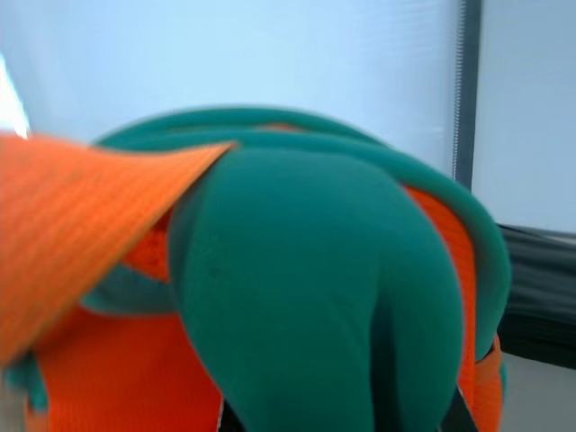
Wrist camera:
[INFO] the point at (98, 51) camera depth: 85.8 cm.
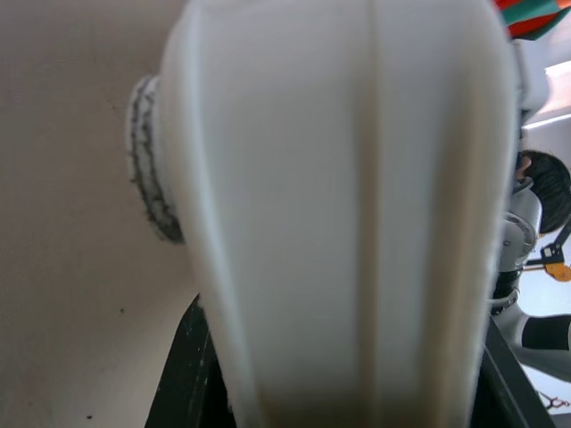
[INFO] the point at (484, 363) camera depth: 6.2 cm.
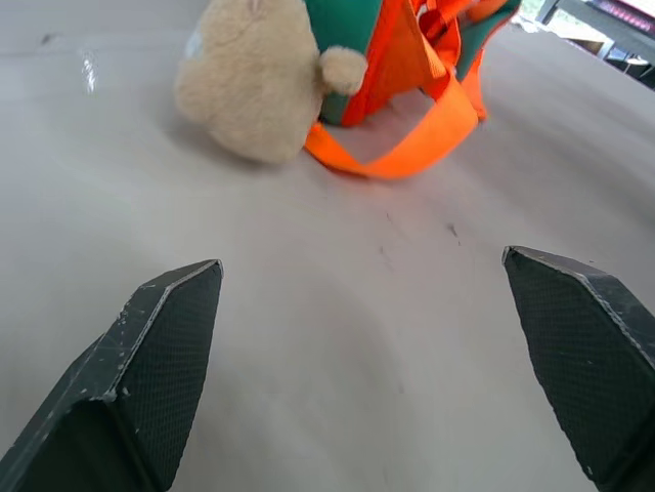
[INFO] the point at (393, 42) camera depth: 20.3 cm.
